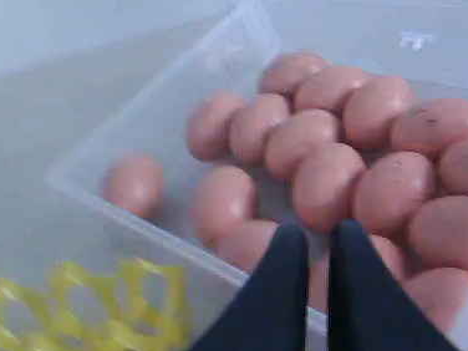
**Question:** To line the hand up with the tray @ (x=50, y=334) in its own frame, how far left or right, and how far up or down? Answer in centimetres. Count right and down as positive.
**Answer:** -15.1, 17.5

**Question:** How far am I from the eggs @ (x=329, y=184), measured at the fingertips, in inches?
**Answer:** 9.3

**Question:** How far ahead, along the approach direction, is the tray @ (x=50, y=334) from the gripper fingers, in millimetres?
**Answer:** 185

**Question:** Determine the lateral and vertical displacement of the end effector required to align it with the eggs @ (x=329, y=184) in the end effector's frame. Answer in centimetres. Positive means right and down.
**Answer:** 0.8, 9.7

